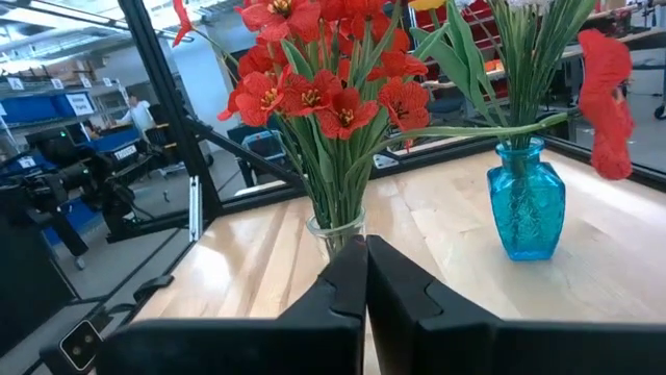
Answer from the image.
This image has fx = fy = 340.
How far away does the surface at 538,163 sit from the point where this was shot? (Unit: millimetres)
approximately 338 mm
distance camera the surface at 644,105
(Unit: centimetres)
approximately 331.5 cm
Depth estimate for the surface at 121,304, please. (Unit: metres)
approximately 0.482 m
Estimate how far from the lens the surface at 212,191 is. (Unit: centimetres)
approximately 76.9 cm
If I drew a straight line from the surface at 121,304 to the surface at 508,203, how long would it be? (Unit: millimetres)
approximately 530 mm
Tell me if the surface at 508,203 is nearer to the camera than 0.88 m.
yes
